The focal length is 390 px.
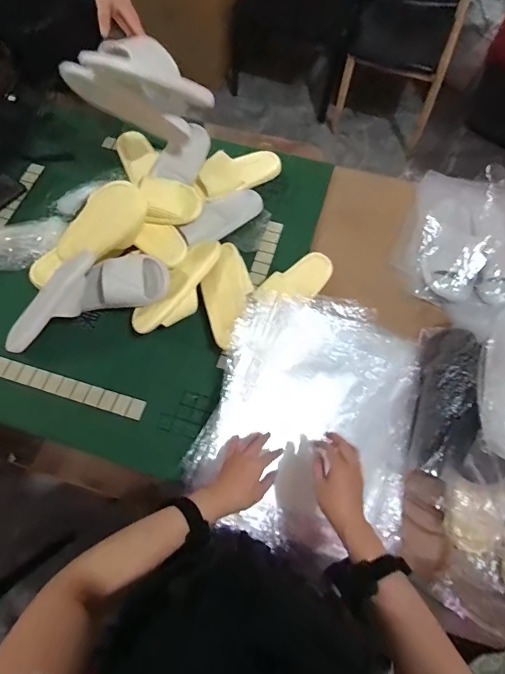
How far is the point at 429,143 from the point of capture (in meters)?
1.692

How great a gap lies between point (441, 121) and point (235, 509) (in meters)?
1.792

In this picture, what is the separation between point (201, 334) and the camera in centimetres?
79.8

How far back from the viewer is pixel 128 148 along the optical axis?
97.9cm

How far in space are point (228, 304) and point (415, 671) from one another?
0.599m

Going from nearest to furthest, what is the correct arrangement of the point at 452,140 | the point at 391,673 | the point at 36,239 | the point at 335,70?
the point at 391,673 → the point at 36,239 → the point at 452,140 → the point at 335,70

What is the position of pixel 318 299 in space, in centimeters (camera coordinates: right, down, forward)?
(13.0, -7.4, 77.4)

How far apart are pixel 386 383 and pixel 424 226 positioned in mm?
386

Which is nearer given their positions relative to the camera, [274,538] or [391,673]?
[391,673]

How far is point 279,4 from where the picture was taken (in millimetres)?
1721

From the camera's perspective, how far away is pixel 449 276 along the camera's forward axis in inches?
32.64

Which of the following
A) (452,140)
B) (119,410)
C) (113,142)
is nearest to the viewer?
(119,410)

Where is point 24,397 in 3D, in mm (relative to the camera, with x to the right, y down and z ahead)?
(-450, 119, 774)

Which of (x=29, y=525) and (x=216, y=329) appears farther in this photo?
(x=29, y=525)

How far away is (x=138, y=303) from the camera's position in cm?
78.4

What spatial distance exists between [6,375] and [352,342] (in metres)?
0.695

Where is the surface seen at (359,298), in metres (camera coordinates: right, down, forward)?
(0.281, -0.100, 1.024)

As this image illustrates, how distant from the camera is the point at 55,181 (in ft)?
3.122

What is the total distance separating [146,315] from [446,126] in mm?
1567

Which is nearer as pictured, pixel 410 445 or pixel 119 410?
pixel 410 445

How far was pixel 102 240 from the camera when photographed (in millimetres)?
792

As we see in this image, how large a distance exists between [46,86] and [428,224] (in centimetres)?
102.4

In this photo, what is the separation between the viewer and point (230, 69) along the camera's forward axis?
1855 millimetres
